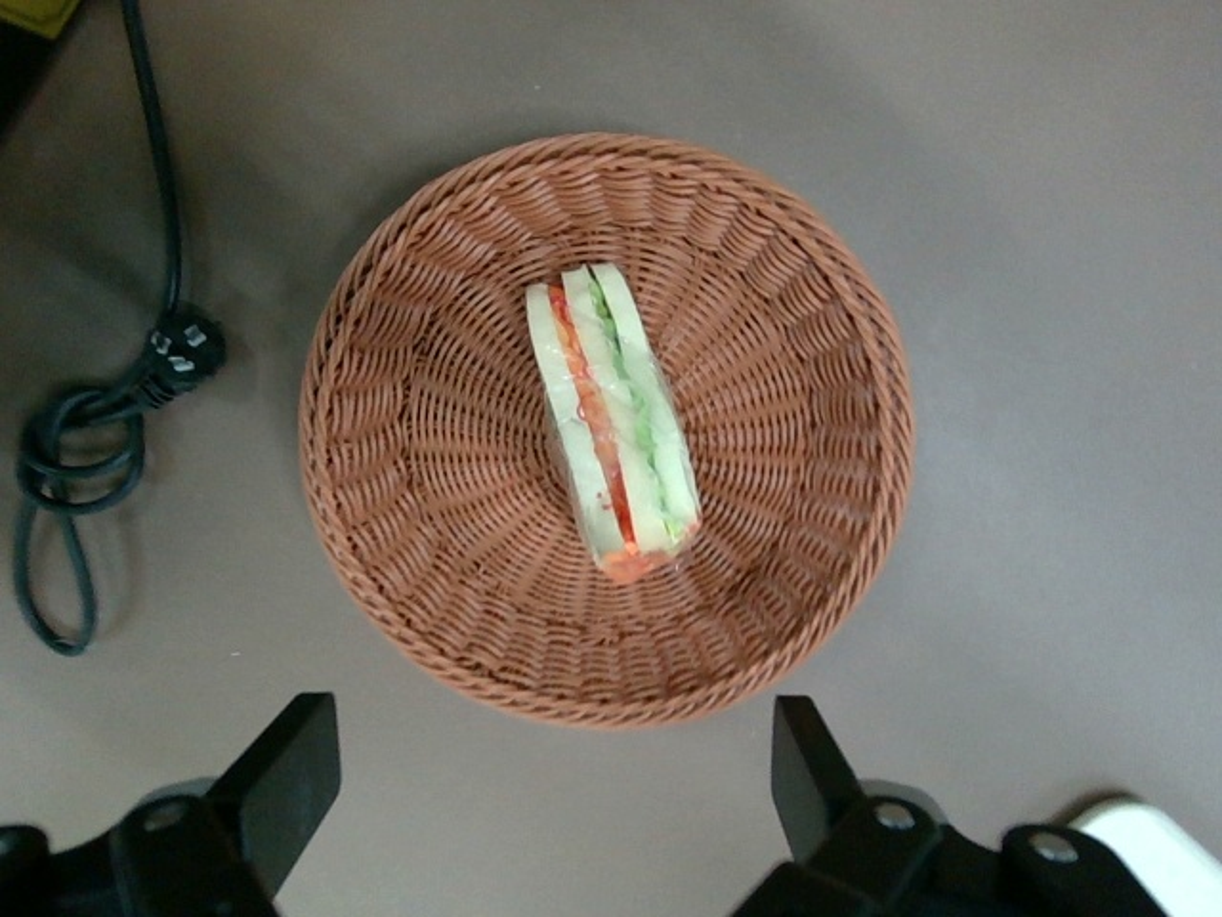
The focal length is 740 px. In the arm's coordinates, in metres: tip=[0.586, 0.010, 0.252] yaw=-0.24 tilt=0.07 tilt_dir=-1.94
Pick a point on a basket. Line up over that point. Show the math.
Basket: pixel (403, 438)
Where the gripper would land: (586, 522)
Gap right in the picture ≈ -0.103 m
Gap up in the picture ≈ 0.012 m
Picture right, in the arm's axes = (cos(yaw), sin(yaw)) = (cos(-0.24), sin(-0.24)) = (0.971, -0.238)
Picture up, in the arm's axes = (-sin(yaw), cos(yaw)) = (0.238, 0.971)
Move = gap right × picture right + gap up × picture up = -0.103 × (0.971, -0.238) + 0.012 × (0.238, 0.971) = (-0.097, 0.036) m
Target = tip + move = (0.586, 0.010) + (-0.097, 0.036) = (0.489, 0.046) m
Distance to move = √((-0.097)² + 0.036²) = 0.103 m
Lined up to begin with (within 0.02 m)? 0.103 ≥ 0.02, so no
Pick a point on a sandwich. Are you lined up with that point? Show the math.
Sandwich: pixel (611, 423)
Where the gripper would land: (586, 522)
Gap right in the picture ≈ 0.010 m
Gap up in the picture ≈ 0.034 m
Picture right, in the arm's axes = (cos(yaw), sin(yaw)) = (cos(-0.24), sin(-0.24)) = (0.971, -0.238)
Picture up, in the arm's axes = (-sin(yaw), cos(yaw)) = (0.238, 0.971)
Move = gap right × picture right + gap up × picture up = 0.010 × (0.971, -0.238) + 0.034 × (0.238, 0.971) = (0.018, 0.031) m
Target = tip + move = (0.586, 0.010) + (0.018, 0.031) = (0.604, 0.041) m
Distance to move = √(0.018² + 0.031²) = 0.036 m
Lined up (within 0.02 m)? 0.036 ≥ 0.02, so no
